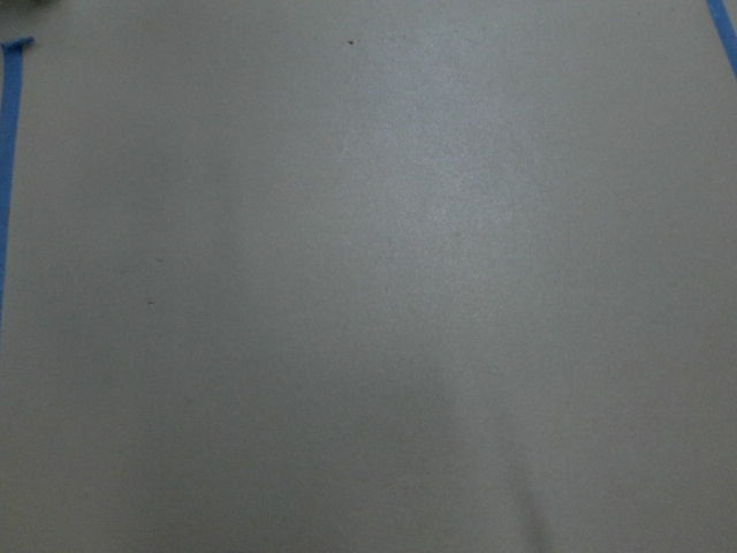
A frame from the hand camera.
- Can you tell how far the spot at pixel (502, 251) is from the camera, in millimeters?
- Approximately 263 millimeters.
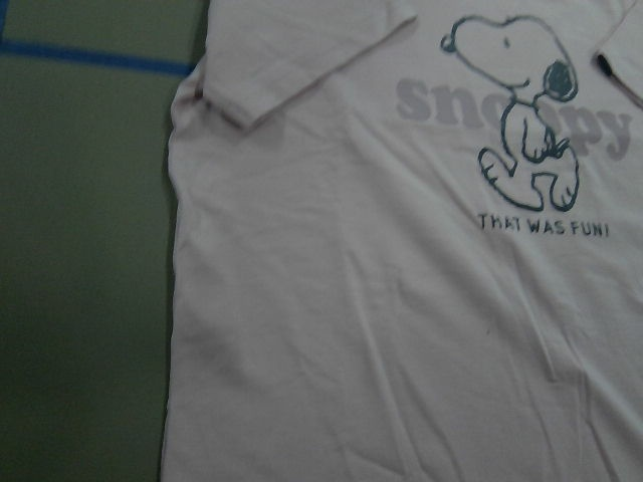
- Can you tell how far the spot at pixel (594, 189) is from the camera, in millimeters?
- Approximately 352 millimeters.
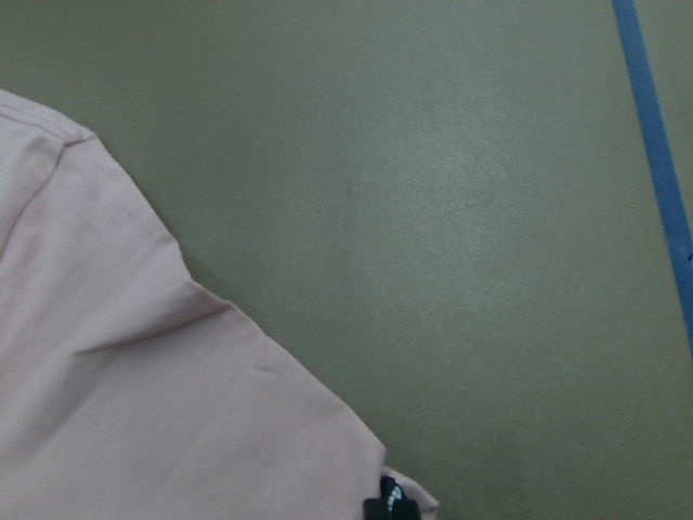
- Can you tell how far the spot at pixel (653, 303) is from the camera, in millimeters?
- Approximately 186 millimeters.
